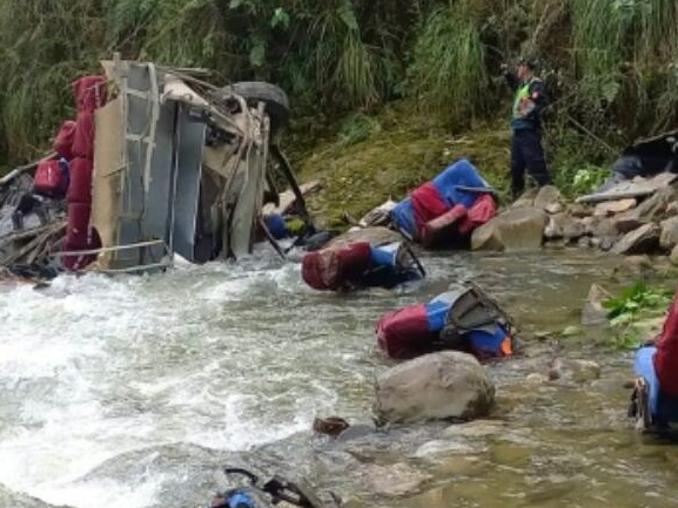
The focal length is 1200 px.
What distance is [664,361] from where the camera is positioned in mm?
4561

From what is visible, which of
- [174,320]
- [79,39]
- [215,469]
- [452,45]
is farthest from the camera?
[79,39]

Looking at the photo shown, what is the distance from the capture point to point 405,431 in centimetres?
545

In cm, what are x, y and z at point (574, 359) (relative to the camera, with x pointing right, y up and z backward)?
(127, -57, -638)

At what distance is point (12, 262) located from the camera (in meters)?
10.6

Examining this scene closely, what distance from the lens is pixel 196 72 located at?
11.4 m

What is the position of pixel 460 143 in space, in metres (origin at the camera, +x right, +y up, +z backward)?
(1.31, 1.19, -12.92)

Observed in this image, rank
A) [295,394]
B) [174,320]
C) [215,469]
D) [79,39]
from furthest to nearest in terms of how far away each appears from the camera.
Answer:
1. [79,39]
2. [174,320]
3. [295,394]
4. [215,469]

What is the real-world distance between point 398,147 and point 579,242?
3.61 m

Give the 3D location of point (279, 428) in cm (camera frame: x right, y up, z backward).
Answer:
(-28, -82, -565)

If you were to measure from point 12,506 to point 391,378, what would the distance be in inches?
70.4

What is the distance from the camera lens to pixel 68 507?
479 cm

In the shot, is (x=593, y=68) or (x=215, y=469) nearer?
(x=215, y=469)

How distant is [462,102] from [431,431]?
8245 mm

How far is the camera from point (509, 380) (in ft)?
20.1

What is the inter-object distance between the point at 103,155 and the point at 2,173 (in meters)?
8.03

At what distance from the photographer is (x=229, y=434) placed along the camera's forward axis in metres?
5.60

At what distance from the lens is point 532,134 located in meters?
11.1

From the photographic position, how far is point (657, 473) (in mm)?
4475

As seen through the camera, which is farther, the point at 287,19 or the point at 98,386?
the point at 287,19

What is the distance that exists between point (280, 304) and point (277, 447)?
3.42 metres

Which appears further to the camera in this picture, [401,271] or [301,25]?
[301,25]

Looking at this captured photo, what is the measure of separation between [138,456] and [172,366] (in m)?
1.81
